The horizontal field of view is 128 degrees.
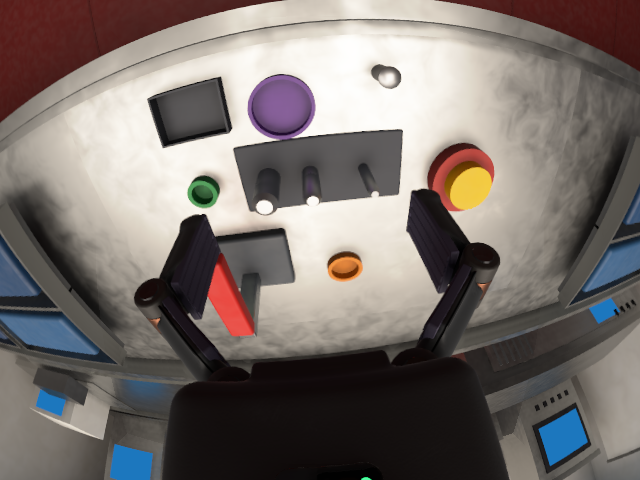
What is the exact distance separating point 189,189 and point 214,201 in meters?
0.049

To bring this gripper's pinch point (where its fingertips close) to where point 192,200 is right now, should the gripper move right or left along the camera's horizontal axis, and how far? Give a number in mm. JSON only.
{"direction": "left", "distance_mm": 219}

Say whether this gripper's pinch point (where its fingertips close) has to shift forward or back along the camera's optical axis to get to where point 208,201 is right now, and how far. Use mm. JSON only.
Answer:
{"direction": "forward", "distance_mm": 343}

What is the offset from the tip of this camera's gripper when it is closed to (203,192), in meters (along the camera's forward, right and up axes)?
(0.343, -0.204, 0.076)

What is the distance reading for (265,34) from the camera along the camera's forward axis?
295 mm

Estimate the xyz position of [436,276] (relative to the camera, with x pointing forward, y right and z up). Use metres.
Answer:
(0.111, 0.048, -0.015)

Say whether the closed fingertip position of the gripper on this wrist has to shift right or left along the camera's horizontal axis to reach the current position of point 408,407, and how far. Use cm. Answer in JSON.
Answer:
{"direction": "right", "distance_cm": 2.1}

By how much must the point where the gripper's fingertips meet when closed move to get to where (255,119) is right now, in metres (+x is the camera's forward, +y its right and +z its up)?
(0.261, -0.092, 0.172)

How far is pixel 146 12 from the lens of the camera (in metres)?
0.795

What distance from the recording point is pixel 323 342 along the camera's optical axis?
3.062 feet

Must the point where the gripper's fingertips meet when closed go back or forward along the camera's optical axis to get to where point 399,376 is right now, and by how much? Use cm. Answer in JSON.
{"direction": "back", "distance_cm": 8.4}

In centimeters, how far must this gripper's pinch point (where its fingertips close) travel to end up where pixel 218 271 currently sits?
26.2

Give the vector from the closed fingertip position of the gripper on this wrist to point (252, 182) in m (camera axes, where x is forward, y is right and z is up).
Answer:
(0.336, -0.111, 0.089)

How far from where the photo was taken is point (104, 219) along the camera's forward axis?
1.772 feet

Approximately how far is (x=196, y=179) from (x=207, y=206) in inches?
2.09

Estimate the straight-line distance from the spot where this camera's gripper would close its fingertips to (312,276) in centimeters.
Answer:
51.4

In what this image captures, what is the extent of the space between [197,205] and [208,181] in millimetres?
53

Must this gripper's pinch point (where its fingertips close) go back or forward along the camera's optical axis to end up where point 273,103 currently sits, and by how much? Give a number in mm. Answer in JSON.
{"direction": "forward", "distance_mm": 255}

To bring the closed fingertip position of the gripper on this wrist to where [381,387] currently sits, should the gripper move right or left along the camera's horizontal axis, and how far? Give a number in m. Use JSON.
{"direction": "right", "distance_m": 0.017}

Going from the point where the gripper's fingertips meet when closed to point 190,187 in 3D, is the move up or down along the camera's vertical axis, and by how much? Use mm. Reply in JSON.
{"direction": "up", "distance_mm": 80}
